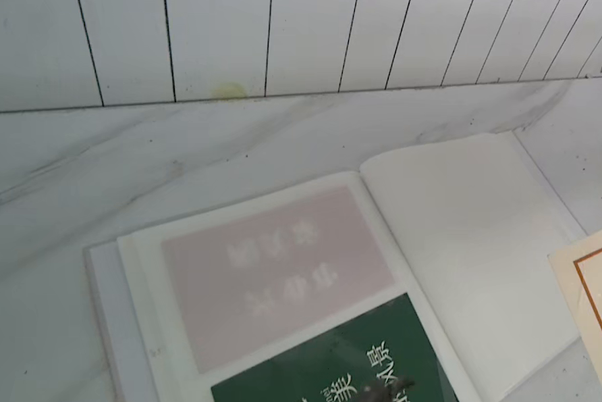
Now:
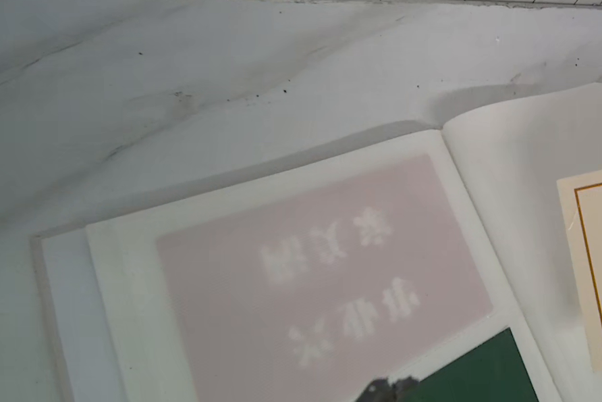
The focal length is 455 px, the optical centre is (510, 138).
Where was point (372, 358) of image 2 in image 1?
[304, 311]
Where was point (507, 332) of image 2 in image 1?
[404, 296]
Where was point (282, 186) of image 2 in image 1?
[243, 211]
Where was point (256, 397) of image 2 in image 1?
[223, 334]
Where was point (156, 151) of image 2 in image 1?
[161, 195]
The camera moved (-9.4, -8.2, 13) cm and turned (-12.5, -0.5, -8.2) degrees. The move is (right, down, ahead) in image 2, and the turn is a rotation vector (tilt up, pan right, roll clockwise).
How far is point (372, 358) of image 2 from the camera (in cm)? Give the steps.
Same point in image 1: (304, 311)
Lens distortion: small, but non-square pixels can throw off triangulation
Depth ≈ 23.3 cm
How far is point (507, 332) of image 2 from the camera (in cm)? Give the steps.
Same point in image 1: (404, 296)
Lens distortion: small, but non-square pixels can throw off triangulation
Depth ≈ 27.2 cm
